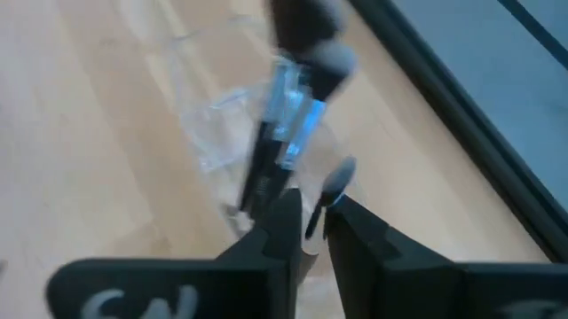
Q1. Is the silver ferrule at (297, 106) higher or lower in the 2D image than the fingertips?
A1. Higher

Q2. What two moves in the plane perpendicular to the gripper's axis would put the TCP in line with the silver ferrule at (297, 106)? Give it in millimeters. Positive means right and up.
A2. (-3, 28)

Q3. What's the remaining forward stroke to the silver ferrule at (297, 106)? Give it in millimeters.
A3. 55

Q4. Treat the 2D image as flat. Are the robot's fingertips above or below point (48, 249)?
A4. Above

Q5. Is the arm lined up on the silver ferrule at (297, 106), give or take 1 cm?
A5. No

